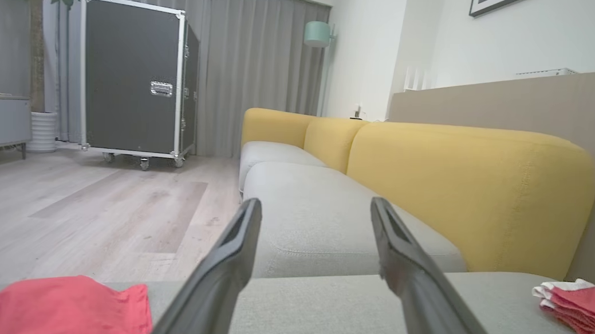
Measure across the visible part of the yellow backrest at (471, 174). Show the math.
Actual size ~ 41.1 cm
Endpoints: (463, 257), (476, 128)
Size in the image = sqrt((476 - 463)**2 + (257 - 128)**2) = 130 px
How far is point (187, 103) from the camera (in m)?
2.56
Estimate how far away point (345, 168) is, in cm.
177.9
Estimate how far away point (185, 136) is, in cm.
263.7
